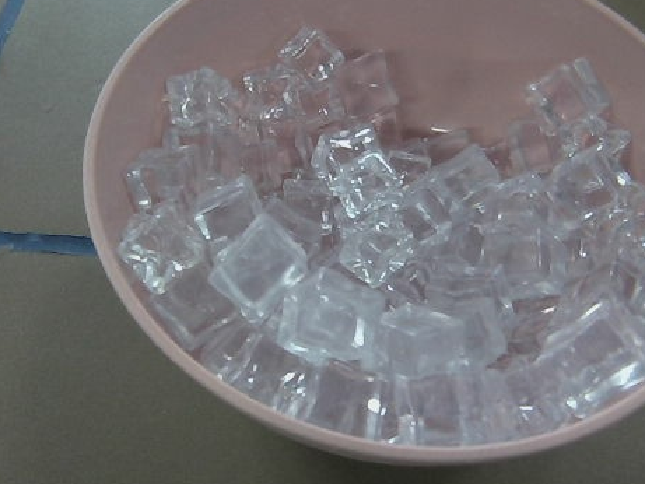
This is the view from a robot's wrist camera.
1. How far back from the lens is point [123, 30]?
around 37 centimeters
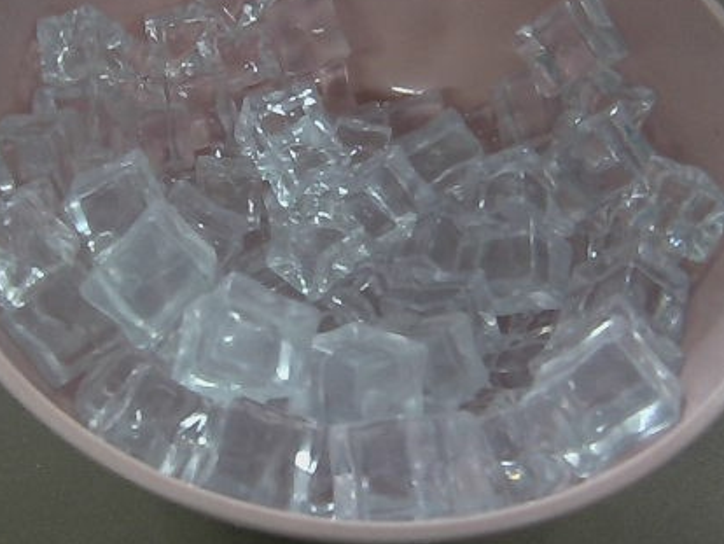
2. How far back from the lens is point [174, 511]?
around 23 centimeters
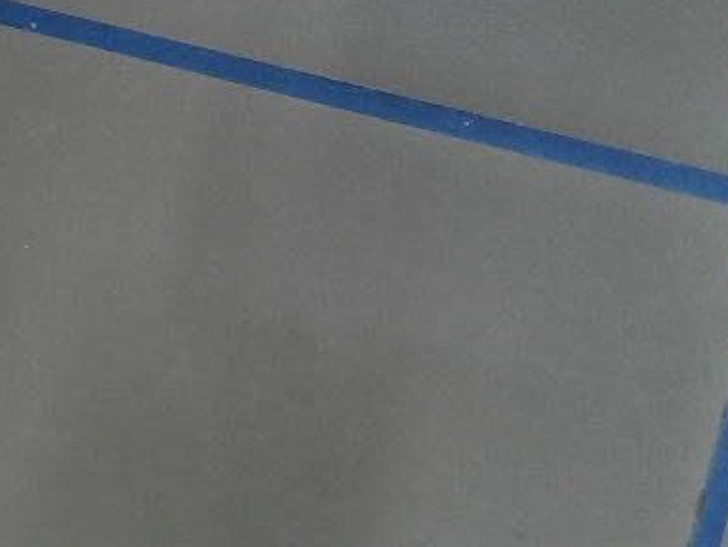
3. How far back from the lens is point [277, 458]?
around 32 centimeters
